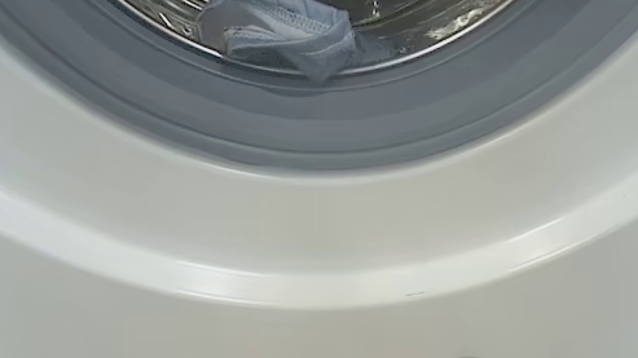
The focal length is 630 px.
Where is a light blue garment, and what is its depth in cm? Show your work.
Position in the image: (271, 27)
Opposite edges: (202, 10), (384, 58)
Apparent span = √((384 - 202)² + (58 - 10)²) = 188 px
True span ≈ 10.3 cm
Depth = focal length · true span / apparent span = 630 · 10.3 / 188 = 34.5 cm
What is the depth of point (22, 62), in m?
0.264
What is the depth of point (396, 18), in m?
0.334
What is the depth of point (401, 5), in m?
0.336
